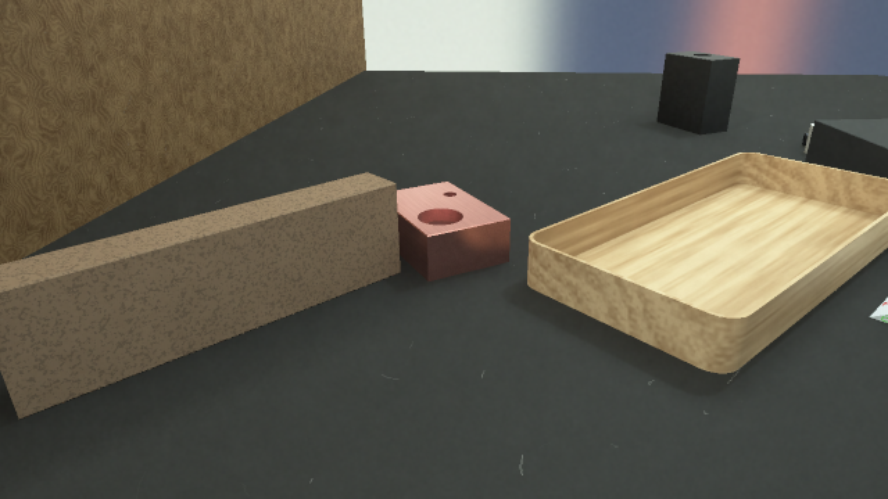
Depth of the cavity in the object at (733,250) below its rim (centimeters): 2.4
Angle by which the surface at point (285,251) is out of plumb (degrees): 0
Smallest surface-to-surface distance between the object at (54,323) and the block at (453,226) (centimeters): 0.9
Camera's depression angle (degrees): 25
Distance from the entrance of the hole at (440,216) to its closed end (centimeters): 0.7
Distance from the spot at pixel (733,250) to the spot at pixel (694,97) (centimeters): 29.3
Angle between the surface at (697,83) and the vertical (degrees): 0
